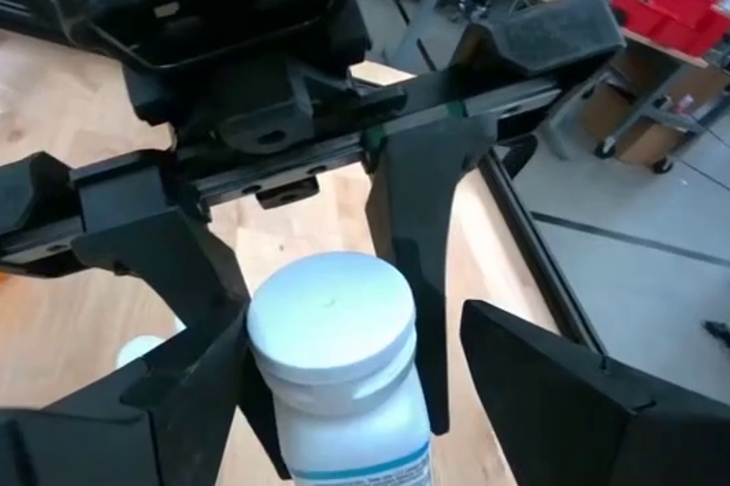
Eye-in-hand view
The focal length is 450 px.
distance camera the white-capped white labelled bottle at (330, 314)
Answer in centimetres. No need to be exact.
10
